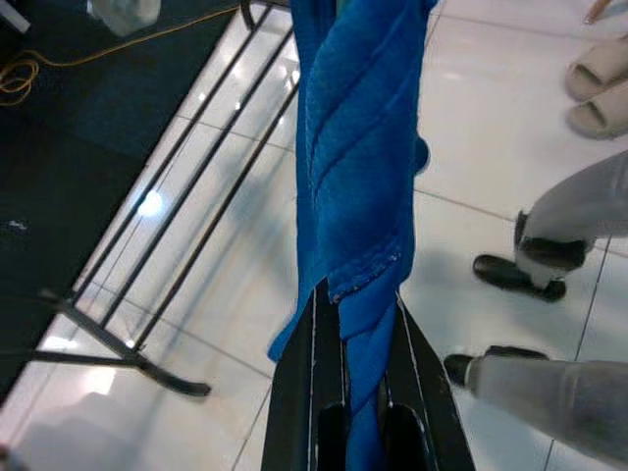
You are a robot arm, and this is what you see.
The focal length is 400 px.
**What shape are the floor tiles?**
The floor tiles are four-sided with straight edges.

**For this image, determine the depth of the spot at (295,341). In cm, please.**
8 cm.

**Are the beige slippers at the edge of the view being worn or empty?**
Empty

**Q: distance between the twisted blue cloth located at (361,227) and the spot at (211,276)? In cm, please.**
89 cm.

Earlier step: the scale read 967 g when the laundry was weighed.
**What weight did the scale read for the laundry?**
The scale read 967 g.

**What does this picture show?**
A dark gripper holds a hanging blue cloth above a shiny white tiled floor, with a metal rack on one side and a person's lower legs and some slippers on the other.

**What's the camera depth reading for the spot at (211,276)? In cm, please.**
92 cm.

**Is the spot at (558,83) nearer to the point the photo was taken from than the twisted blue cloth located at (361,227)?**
Nope.

